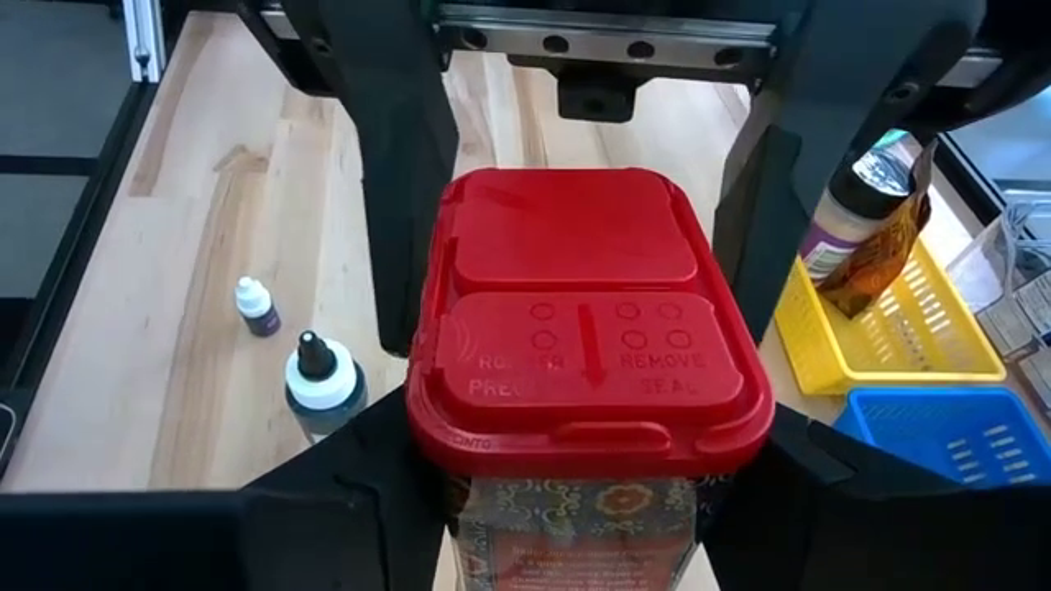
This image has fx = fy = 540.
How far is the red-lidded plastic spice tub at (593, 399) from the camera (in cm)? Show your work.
Physical size ≈ 4.5 cm
Opposite edges: (409, 380), (766, 380)
Apparent size = 766 - 409 = 357 px
Depth = focal length × physical size / apparent size = 540 × 4.5 / 357 = 6.8 cm
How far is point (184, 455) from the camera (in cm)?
28.2
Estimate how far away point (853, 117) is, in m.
0.098
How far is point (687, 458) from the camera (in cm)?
6.2
